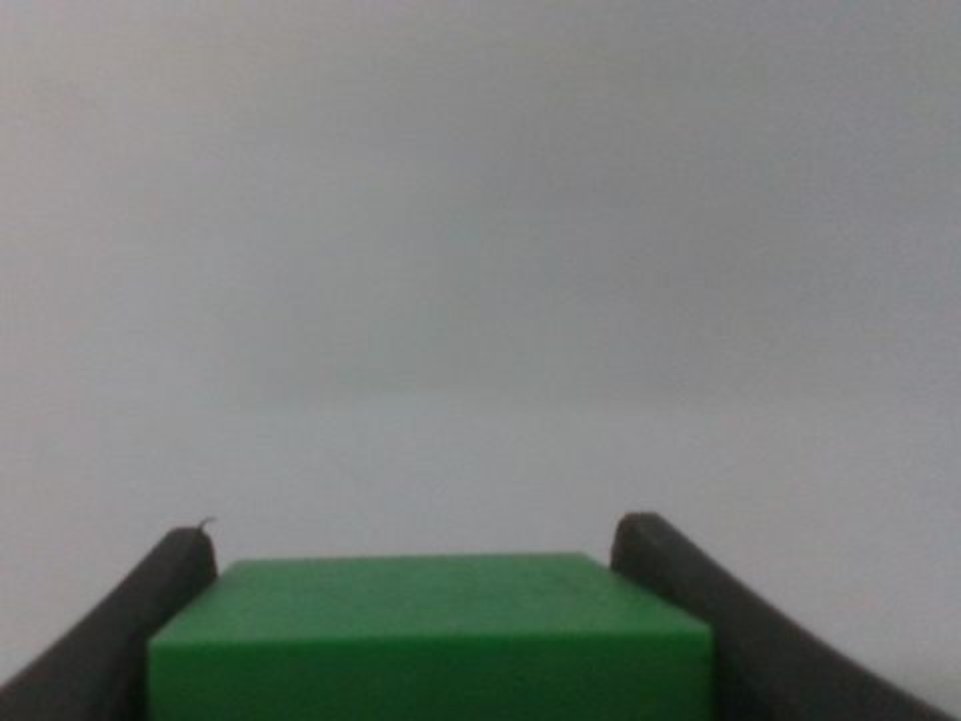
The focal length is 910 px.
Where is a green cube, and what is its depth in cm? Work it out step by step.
Pixel: (519, 637)
Opposite edges: (155, 637), (709, 637)
Apparent size = 709 - 155 = 554 px
Physical size ≈ 5.3 cm
Depth = focal length × physical size / apparent size = 910 × 5.3 / 554 = 8.7 cm
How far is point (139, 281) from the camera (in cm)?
22.6
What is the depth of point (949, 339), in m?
0.251
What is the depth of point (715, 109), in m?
0.251
